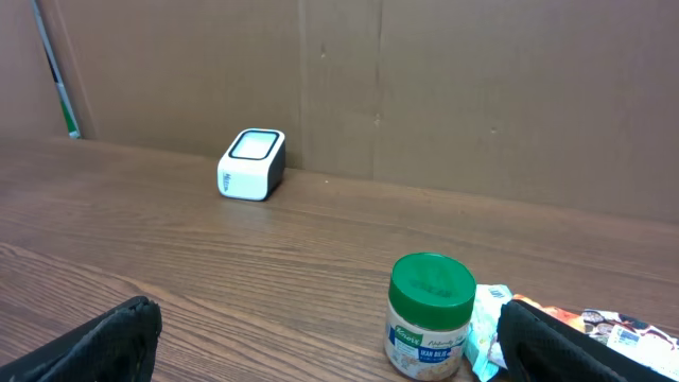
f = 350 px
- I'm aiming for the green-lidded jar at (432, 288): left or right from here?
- right
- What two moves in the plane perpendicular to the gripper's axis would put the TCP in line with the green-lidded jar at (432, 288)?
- 0.071 meters right, 0.103 meters down
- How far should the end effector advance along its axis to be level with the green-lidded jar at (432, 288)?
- 0.133 meters
